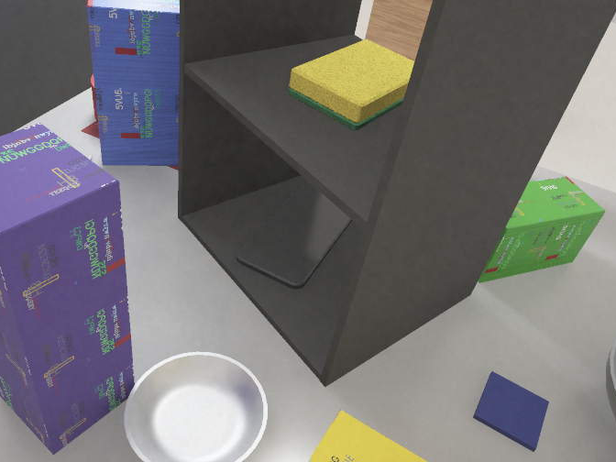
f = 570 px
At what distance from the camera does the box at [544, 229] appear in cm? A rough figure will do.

58 centimeters.

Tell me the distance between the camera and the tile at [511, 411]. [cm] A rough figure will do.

48 centimeters.

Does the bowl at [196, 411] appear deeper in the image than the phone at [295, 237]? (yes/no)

No.

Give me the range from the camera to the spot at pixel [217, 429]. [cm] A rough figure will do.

43 centimeters.

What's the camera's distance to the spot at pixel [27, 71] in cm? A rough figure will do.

79 centimeters.

